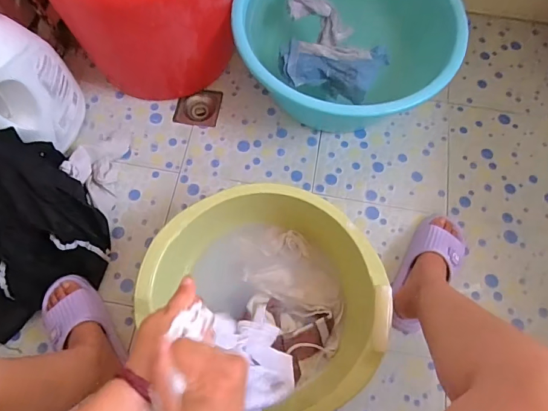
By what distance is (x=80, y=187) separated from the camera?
789mm

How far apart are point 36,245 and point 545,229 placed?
3.360ft

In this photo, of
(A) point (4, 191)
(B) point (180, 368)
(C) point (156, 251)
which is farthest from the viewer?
(A) point (4, 191)

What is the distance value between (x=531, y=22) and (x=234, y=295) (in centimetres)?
101.2

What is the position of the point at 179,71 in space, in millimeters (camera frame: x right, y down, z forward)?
(-207, -292, 857)

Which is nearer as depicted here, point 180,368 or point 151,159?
point 180,368

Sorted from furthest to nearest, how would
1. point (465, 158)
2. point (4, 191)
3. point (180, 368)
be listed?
point (465, 158), point (4, 191), point (180, 368)

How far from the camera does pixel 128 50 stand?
788mm

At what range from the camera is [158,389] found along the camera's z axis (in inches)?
11.48

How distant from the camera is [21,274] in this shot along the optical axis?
2.388ft

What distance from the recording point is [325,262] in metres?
0.75

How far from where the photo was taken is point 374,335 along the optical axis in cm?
59.2

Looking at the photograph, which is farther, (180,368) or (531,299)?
(531,299)

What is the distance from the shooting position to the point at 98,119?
35.97 inches

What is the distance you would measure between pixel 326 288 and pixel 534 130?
2.075 ft

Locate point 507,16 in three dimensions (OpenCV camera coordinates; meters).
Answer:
(0.588, -0.476, 0.993)

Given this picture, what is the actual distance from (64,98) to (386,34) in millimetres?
693

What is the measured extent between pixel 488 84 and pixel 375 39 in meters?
0.33

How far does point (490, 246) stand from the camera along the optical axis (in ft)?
2.69

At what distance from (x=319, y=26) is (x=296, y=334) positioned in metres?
0.61

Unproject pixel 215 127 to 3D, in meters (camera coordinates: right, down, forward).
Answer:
(-0.137, -0.183, 0.919)

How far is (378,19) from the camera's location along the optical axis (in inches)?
32.75

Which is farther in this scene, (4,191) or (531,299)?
(531,299)
